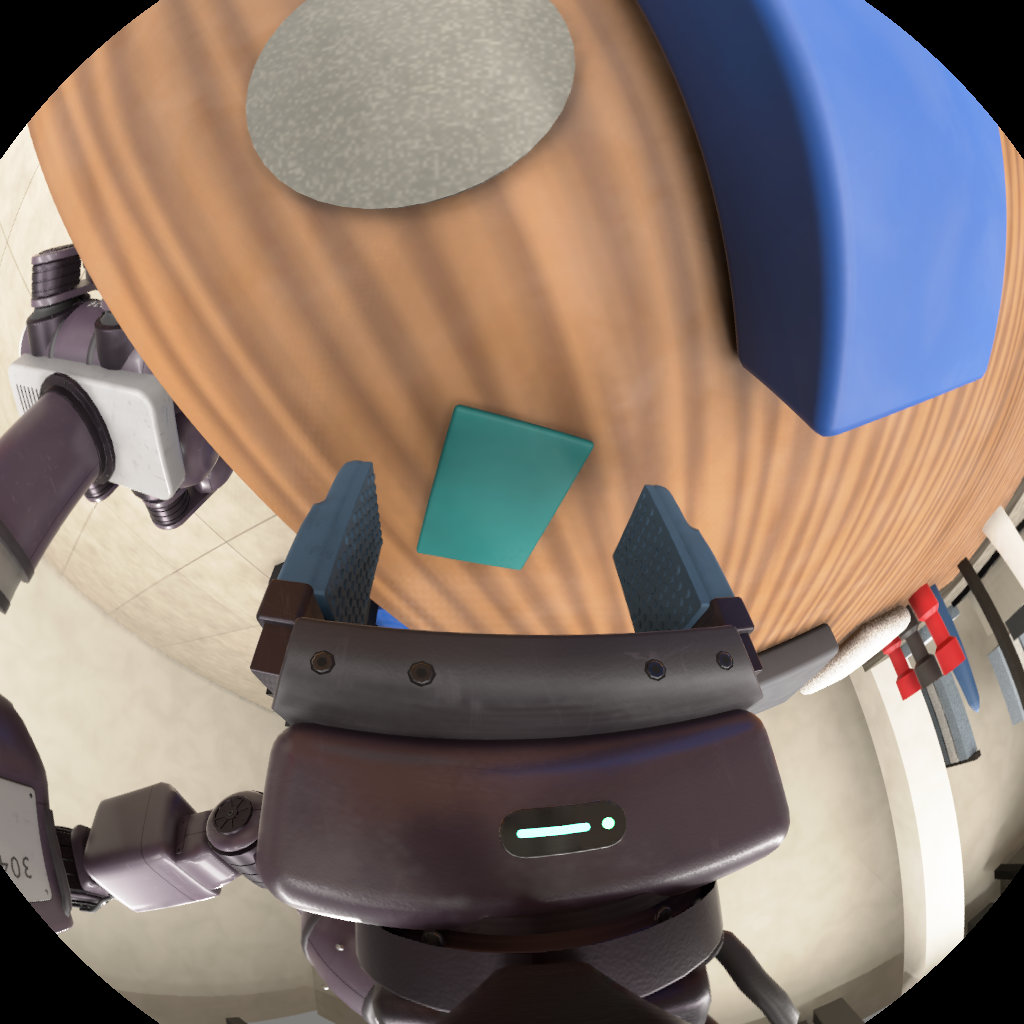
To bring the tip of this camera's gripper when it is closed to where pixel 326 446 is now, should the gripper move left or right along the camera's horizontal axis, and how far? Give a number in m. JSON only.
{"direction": "left", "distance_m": 0.078}

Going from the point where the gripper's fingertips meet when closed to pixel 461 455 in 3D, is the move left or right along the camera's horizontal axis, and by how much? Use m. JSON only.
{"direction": "left", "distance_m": 0.019}

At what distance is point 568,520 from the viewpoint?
188 millimetres

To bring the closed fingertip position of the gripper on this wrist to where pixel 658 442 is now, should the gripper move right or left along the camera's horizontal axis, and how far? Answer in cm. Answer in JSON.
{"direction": "right", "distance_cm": 6.7}

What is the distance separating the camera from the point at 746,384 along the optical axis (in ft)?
0.45

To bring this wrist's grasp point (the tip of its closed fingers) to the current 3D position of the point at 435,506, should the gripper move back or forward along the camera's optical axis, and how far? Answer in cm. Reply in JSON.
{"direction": "forward", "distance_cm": 3.9}

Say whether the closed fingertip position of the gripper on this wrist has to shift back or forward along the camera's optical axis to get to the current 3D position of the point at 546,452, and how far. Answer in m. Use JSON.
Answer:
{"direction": "forward", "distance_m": 0.022}

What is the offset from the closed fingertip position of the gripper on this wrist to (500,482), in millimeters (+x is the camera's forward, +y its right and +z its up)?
(31, -3, 14)

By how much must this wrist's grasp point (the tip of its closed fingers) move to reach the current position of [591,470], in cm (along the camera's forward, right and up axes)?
(3.5, 3.8, 2.0)

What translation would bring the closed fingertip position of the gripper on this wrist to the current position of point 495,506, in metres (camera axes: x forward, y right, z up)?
(0.041, -0.006, 0.003)

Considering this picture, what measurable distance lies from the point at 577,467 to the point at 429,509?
70 millimetres

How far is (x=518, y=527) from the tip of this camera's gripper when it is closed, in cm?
5.3

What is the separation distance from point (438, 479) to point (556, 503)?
0.182ft

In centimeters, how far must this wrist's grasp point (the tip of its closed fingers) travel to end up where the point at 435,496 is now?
4.8

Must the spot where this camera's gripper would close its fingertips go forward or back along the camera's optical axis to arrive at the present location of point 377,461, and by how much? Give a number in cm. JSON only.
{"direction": "forward", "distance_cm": 2.3}

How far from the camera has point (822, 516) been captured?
0.673 feet

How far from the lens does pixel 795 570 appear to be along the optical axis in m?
0.25

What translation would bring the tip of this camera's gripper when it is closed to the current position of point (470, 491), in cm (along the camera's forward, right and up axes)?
(3.4, -1.7, 1.0)

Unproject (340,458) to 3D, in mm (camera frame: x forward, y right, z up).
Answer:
(152, -75, 23)

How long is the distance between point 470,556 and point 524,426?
0.272 feet
